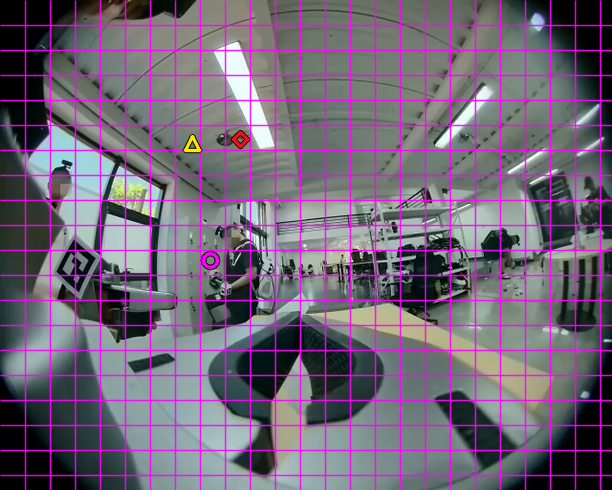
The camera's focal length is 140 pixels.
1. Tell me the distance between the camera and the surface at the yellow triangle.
Approx. 146 cm
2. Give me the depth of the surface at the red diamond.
Approx. 163 cm
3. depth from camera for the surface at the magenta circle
Approx. 202 cm
